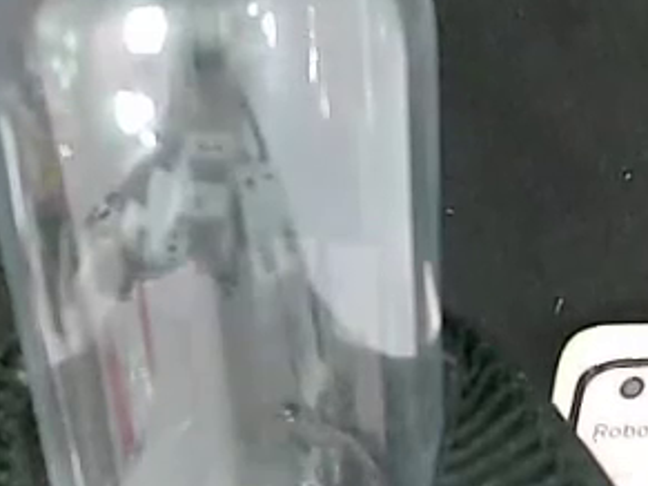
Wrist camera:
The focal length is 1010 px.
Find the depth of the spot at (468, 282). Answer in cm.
18.7 centimeters.

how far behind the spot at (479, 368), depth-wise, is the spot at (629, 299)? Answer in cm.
7.5 centimeters.

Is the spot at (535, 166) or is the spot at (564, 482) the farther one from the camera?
The spot at (535, 166).

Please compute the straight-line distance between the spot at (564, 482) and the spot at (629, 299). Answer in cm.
10.1 centimeters.

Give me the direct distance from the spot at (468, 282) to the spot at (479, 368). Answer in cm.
6.9 centimeters.

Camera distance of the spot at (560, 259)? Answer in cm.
18.8 centimeters.

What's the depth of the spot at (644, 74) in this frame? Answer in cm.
17.6 centimeters.

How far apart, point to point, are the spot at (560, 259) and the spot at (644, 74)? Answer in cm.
3.6 centimeters.

